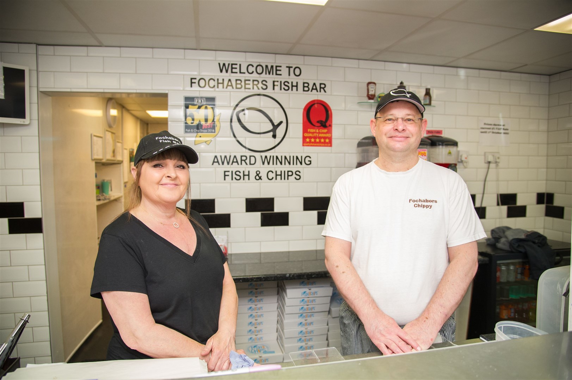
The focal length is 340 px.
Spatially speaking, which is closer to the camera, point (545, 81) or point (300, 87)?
point (300, 87)

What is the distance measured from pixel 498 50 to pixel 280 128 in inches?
77.7

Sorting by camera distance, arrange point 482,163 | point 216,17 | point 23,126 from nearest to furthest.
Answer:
point 216,17, point 23,126, point 482,163

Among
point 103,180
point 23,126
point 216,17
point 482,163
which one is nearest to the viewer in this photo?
point 216,17

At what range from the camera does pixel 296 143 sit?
3.05 meters

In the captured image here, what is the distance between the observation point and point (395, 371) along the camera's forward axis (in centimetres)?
67

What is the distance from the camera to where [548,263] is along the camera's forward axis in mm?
2879

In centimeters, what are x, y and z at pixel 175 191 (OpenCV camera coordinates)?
(-45, 1, 137)

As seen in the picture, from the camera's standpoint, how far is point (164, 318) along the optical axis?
1281 millimetres

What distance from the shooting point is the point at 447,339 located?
5.09 feet

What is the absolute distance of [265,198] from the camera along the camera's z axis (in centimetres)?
303

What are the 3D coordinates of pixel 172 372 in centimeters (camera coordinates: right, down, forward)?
(-27, 43, 79)

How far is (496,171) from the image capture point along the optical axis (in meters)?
3.46

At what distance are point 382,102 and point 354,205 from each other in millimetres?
498

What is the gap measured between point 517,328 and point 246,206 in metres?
2.23

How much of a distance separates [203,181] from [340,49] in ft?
5.33

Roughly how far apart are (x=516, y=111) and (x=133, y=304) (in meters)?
3.95

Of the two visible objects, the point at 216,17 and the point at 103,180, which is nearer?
the point at 216,17

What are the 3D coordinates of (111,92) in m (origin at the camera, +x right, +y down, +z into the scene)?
(-1.44, -0.81, 2.79)

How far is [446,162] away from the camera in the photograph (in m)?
3.19

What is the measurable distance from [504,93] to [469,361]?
3594mm

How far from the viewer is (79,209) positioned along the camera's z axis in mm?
3389

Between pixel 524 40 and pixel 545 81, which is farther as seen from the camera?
pixel 545 81
